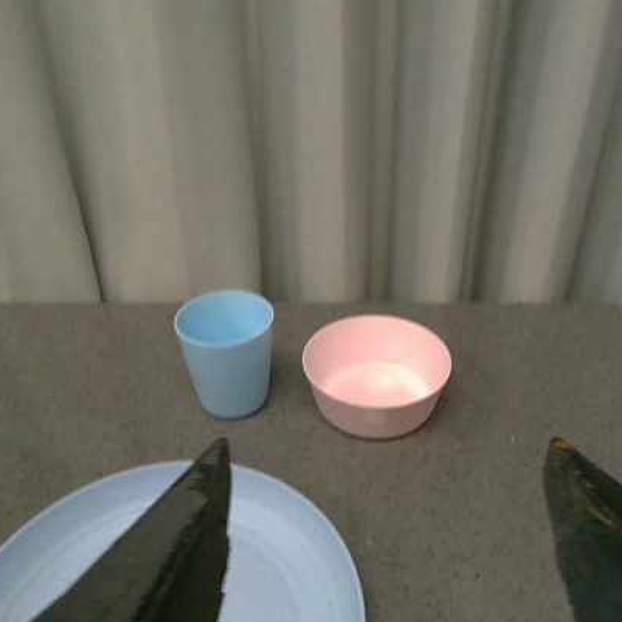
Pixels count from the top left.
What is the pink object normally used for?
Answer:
It is a bowl, normally used for holding food.
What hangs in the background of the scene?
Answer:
A pale, pleated curtain
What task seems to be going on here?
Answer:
Handling or arranging tableware with a gripper
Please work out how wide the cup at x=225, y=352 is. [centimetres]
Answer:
6.6 cm
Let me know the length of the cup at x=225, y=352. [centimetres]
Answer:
10.5 cm
